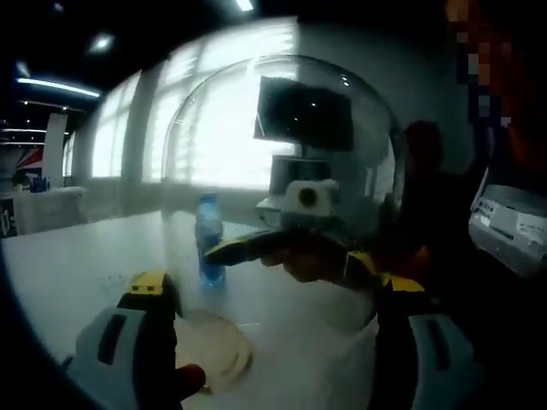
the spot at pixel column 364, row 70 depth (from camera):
1027 mm
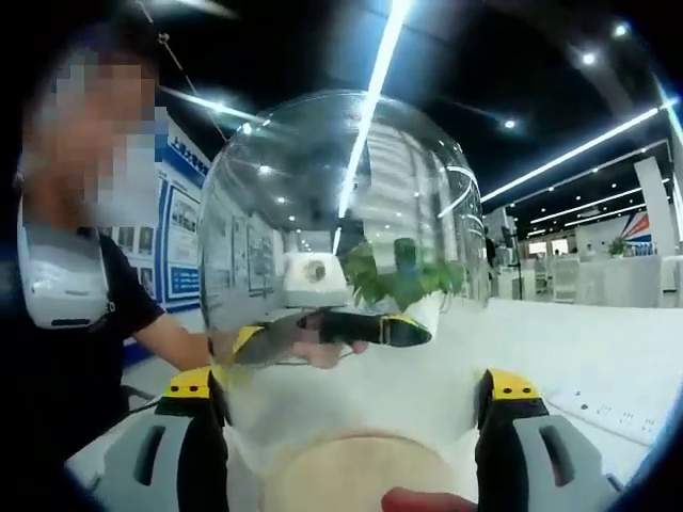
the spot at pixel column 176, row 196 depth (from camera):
1716 mm
